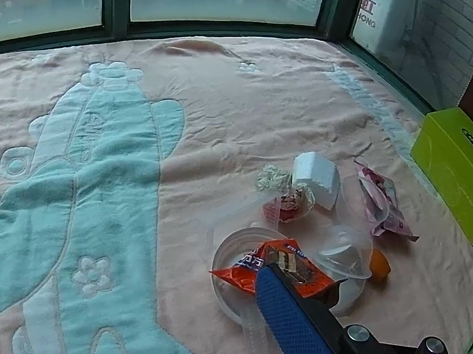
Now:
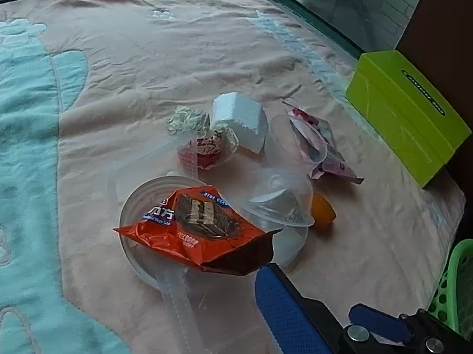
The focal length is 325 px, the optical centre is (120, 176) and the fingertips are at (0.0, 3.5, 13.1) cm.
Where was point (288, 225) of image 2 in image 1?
[349, 276]
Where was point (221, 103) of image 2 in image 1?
[301, 162]
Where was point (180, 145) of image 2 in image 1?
[266, 201]
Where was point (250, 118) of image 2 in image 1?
[325, 177]
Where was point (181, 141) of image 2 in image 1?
[267, 197]
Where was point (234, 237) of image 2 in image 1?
[312, 284]
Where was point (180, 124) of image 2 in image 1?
[267, 182]
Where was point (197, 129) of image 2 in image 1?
[282, 188]
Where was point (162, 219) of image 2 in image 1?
[252, 265]
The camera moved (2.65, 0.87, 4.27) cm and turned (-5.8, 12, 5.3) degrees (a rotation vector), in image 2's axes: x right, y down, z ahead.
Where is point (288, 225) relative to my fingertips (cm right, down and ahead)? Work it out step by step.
Same point in image 1: (349, 276)
Lens distortion: too large to triangulate
Estimated depth ≈ 22.6 cm
Right of the camera ≈ 13.0 cm
Down from the camera ≈ 3.8 cm
From the fingertips = (right, down, depth) − fingertips = (13.0, 3.8, 22.6) − (0.0, 3.5, 13.1) = (13.0, 0.3, 9.5) cm
Would closing now pinch that exact spot? no
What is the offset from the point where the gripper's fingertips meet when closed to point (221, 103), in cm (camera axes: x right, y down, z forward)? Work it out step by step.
Same point in image 1: (301, 162)
Lens distortion: large, but it has little effect on this depth
Corrected for the turn = (301, 162) rotated by (5.8, -12, -5.3) degrees = (218, 119)
Disparity in y = 119 − 103 = 16 px
Pixels from centre = 119 − 176 = -57 px
Depth = (focal length × move down − pixels from centre × move ahead) / disparity = (325 × 0.87 − (-57) × 4.27) / 16 = (282.75 − (-243.39)) / 16 = 526.14 / 16 = 32.9 cm
Right of the camera ≈ 10.8 cm
Down from the camera ≈ -7.8 cm
From the fingertips = (right, down, depth) − fingertips = (10.8, -7.8, 32.9) − (0.0, 3.5, 13.1) = (10.8, -11.3, 19.8) cm
Would closing now pinch that exact spot? no
